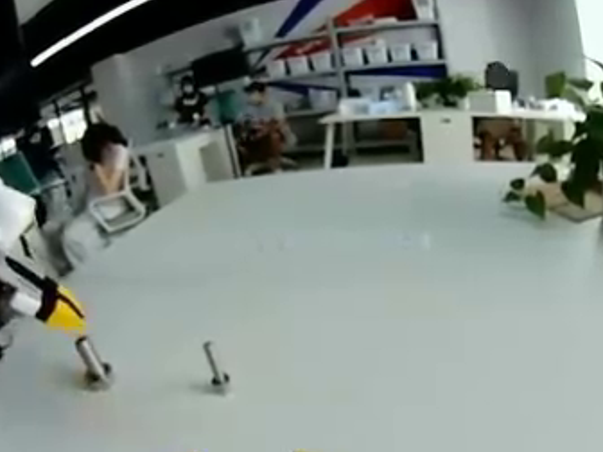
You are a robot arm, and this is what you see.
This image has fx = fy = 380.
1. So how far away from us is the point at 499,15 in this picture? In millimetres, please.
The point at 499,15 is at a depth of 4258 mm.
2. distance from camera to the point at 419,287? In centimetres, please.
The point at 419,287 lies at roughly 49.2 cm from the camera.
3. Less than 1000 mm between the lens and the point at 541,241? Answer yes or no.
yes
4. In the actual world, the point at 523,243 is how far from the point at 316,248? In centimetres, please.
The estimated distance from the point at 316,248 to the point at 523,243 is 36.6 cm.
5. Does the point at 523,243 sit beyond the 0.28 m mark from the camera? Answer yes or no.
yes
